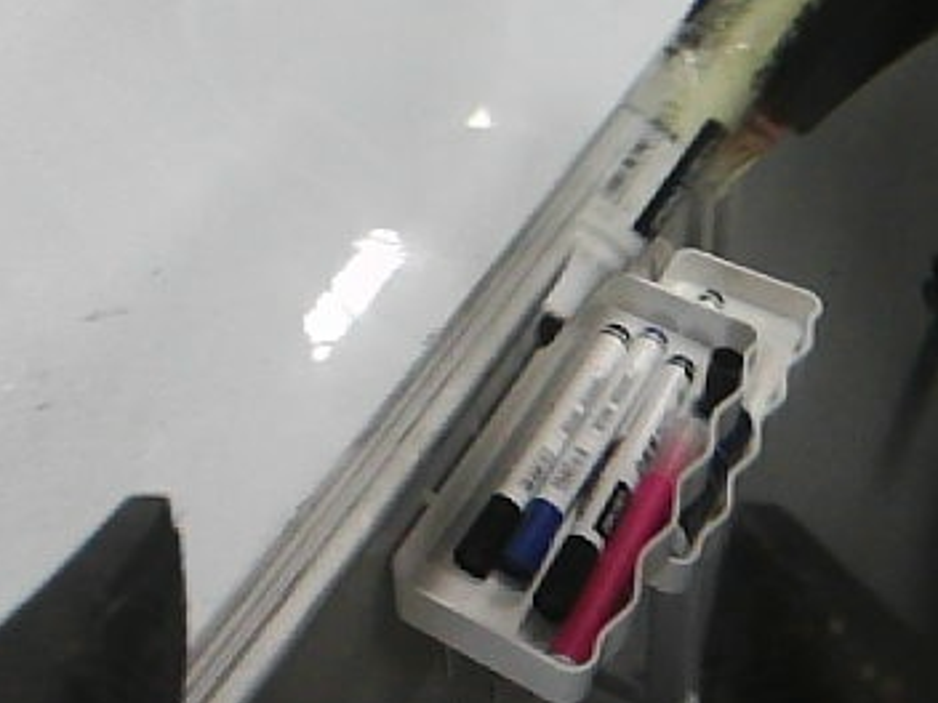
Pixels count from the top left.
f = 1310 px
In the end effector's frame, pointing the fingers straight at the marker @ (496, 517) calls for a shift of 1 inch right and 9 inches down.
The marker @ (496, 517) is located 16 inches from the end effector's fingertips.
